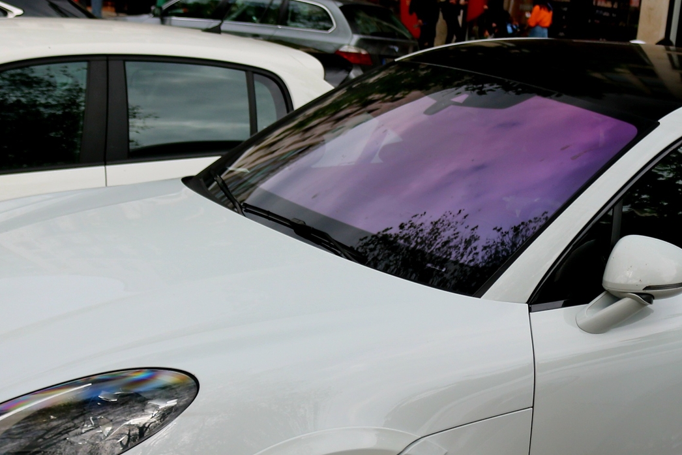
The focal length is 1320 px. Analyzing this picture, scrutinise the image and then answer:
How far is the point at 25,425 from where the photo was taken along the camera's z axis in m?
2.92

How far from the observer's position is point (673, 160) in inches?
148

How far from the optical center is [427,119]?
4127mm

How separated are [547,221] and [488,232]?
165mm

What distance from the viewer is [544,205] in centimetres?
358

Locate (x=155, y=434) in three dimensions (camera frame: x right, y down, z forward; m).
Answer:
(-0.40, 0.45, 2.87)

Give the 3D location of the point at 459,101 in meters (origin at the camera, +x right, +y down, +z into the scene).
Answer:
(0.37, -0.39, 4.15)

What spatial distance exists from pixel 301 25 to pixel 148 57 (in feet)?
39.2

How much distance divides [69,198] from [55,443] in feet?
5.13

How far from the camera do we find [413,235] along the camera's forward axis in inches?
144

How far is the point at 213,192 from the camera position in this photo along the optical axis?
4.27 m

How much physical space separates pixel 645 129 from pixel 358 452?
4.57 ft

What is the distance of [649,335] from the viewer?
3502mm

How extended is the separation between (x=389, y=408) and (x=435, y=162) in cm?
105

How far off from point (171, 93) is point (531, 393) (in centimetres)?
313

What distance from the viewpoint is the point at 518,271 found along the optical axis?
3434 millimetres

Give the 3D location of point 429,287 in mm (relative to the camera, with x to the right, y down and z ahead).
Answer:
(230, 156, 3417)

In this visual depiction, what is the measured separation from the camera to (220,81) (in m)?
6.13
